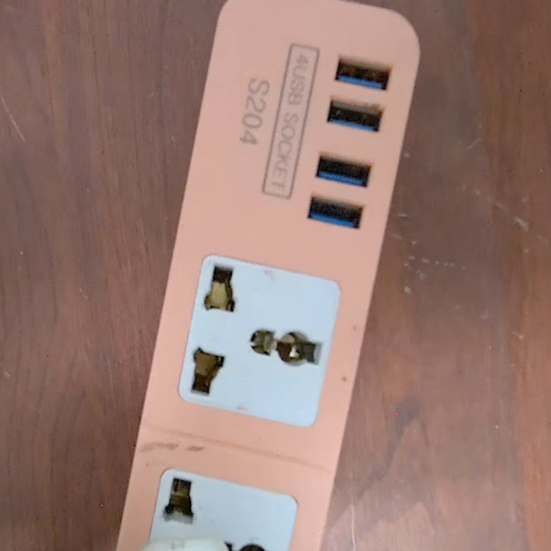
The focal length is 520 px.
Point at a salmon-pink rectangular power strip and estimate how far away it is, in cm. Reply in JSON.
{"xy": [311, 73], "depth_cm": 11.8}
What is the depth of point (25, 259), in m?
0.163
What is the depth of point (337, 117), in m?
0.119
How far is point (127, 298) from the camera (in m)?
0.162
